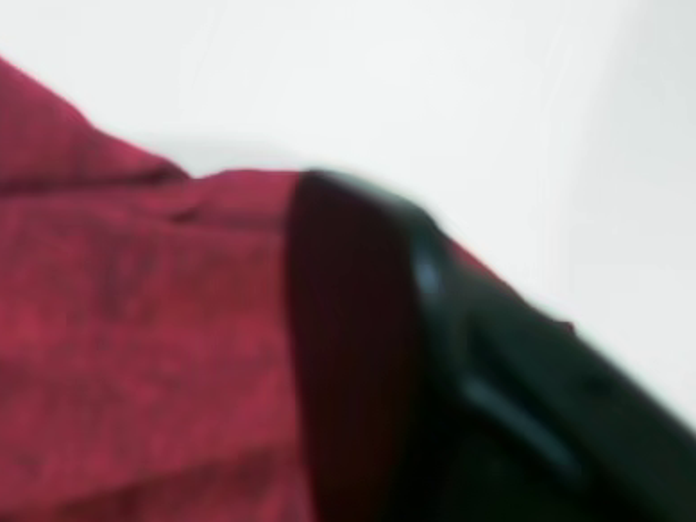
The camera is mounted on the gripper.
* **line length the surface at <505, 338> to the surface at <414, 138> (m):** 0.16
* **distance from the surface at <42, 424> to the surface at <387, 104> (m):** 0.11
* **closer one (the surface at <392, 111>, the surface at <469, 395>):** surface at <469, 395>
* **farther from lens, the surface at <42, 424> or the surface at <550, 24>:** surface at <550, 24>
